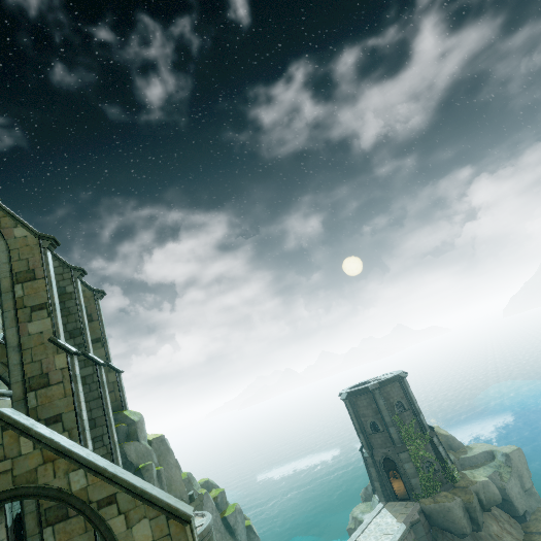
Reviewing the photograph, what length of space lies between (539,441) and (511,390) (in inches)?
706

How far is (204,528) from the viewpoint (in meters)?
14.7

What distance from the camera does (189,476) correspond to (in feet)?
82.0

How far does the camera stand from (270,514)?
76192 millimetres

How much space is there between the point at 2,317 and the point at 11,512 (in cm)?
1012

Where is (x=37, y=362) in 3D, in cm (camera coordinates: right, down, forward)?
(-1076, 427, 1459)

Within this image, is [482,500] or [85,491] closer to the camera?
[85,491]

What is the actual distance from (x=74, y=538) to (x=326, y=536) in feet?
159

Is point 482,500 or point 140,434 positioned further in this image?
point 482,500

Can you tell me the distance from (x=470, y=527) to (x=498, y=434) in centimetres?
5792

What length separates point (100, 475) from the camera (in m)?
9.96

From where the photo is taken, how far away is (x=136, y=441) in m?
20.4

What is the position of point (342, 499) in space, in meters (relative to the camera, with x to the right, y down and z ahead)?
(15.62, 50.36, 71.40)

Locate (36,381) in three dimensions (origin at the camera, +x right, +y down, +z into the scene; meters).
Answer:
(-10.60, 5.07, 14.28)

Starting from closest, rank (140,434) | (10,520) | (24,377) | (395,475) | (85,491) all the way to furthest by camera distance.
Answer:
(85,491) < (24,377) < (10,520) < (140,434) < (395,475)

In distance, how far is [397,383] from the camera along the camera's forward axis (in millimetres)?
32169

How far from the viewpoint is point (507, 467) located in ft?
98.9

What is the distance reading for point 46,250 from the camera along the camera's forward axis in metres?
16.8

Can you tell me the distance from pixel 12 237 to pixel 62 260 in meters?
4.26

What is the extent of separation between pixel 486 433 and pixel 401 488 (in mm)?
56661

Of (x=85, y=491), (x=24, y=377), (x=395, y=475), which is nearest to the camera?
(x=85, y=491)

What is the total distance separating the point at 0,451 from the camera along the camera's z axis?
9.76 m

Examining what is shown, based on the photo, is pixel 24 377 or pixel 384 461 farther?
pixel 384 461
